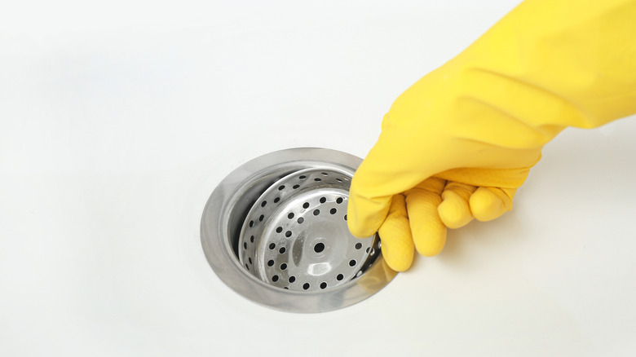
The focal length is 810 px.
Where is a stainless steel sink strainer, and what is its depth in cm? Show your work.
Position in the image: (291, 233)
Endpoints: (221, 182), (374, 292)
Apparent span = sqrt((374 - 221)**2 + (292 - 182)**2) = 188 px
Actual span ~ 10.5 cm
Depth = focal length * actual span / apparent span = 810 * 10.5 / 188 = 45.2 cm
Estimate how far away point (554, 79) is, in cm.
32.4
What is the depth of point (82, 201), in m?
0.42
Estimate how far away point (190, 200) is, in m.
0.43
